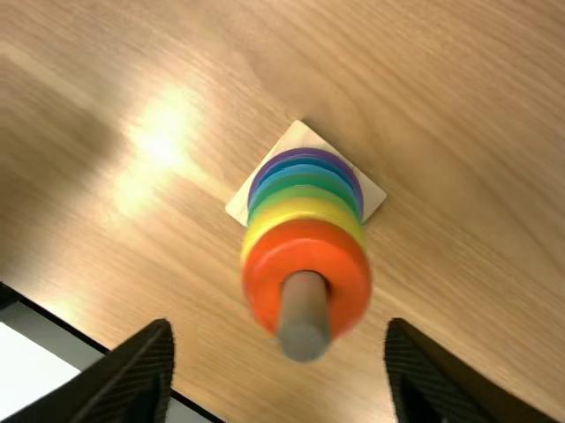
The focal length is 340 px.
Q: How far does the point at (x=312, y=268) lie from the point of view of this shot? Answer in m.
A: Roughly 0.125 m.
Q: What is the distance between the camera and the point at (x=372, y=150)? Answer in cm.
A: Approximately 25.2 cm.
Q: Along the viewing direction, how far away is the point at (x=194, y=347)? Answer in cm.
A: The depth is 30.0 cm.
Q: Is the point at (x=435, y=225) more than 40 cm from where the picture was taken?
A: no
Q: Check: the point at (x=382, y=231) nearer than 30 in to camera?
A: yes
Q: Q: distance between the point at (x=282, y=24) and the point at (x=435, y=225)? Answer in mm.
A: ~186 mm
